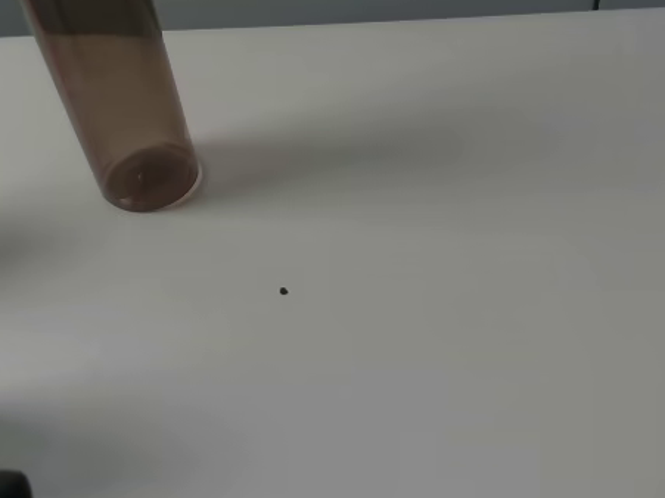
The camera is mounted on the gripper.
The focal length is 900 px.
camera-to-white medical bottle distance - not in the image
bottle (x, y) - [102, 53]
